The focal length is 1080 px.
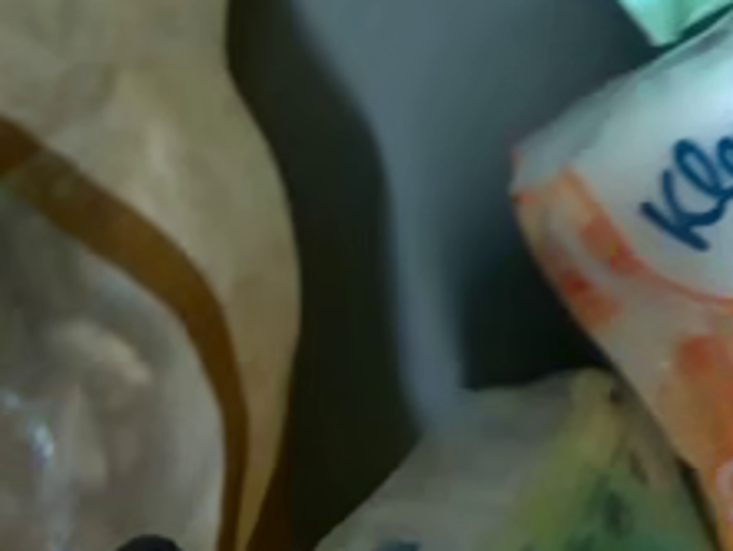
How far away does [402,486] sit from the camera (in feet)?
0.404

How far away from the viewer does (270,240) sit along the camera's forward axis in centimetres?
11.8

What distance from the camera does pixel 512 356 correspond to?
0.141 meters

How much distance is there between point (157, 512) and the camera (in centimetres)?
10.8

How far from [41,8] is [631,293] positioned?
0.065 m

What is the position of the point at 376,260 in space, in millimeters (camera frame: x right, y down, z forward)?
(2, -2, 139)

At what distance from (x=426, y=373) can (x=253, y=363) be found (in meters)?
0.033

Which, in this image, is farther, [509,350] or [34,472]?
[509,350]

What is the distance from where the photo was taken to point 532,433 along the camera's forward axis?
12.1cm

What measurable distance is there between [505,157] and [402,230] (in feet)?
0.053

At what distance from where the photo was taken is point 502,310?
0.140 meters

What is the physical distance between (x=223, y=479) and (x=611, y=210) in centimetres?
4.8

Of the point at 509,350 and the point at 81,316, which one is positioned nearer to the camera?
the point at 81,316

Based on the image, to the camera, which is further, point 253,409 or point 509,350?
point 509,350

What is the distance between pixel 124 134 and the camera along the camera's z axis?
106 millimetres

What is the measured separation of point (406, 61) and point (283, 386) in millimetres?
42

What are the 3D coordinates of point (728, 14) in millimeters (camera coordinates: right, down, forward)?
(40, -29, 115)

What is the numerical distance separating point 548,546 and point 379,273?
0.149 feet

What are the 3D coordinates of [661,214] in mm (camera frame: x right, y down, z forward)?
(31, -6, 109)

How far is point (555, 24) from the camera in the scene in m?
0.128

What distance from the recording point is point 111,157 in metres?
0.105
